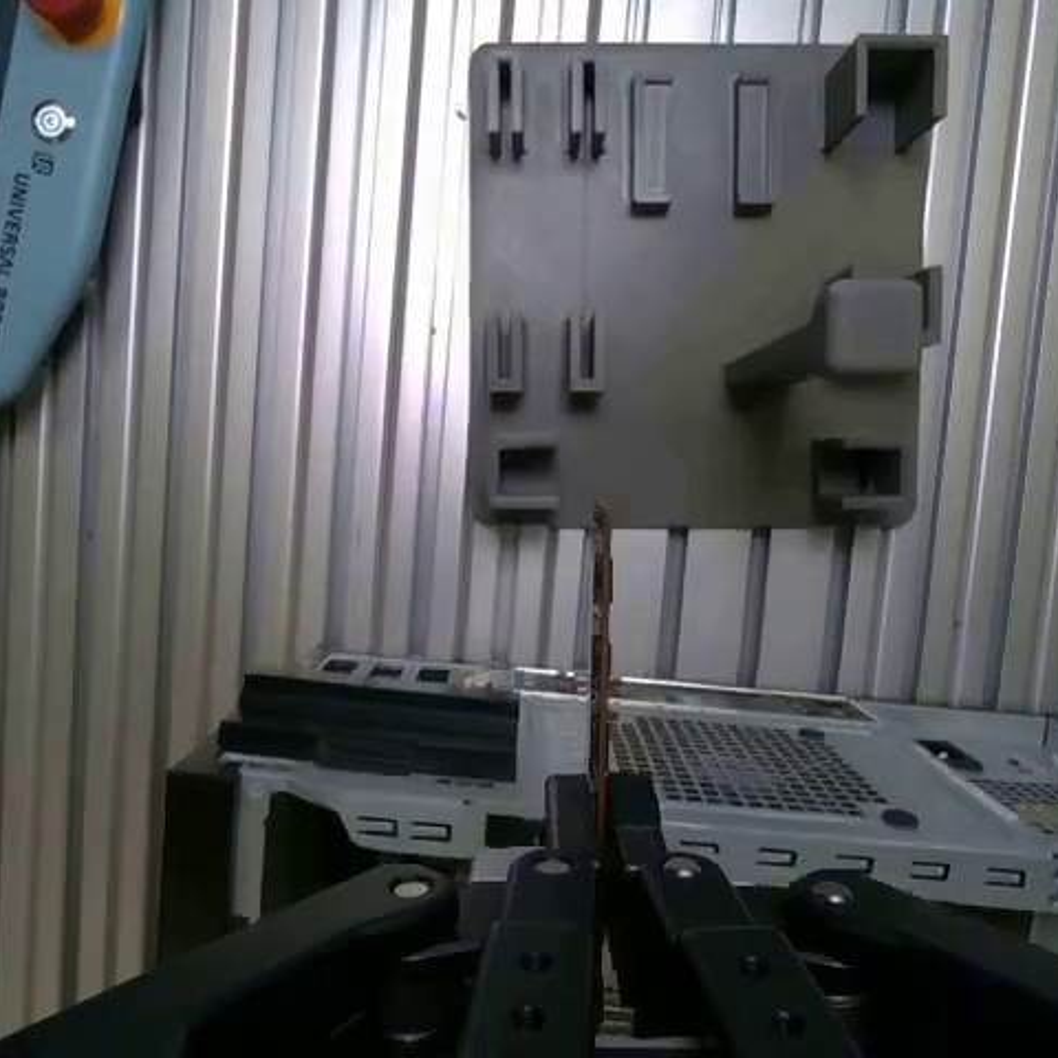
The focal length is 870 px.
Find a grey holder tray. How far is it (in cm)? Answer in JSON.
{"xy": [708, 303], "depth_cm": 39.4}
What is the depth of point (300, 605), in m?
0.41
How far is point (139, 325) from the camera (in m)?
0.40
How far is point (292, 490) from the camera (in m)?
0.41
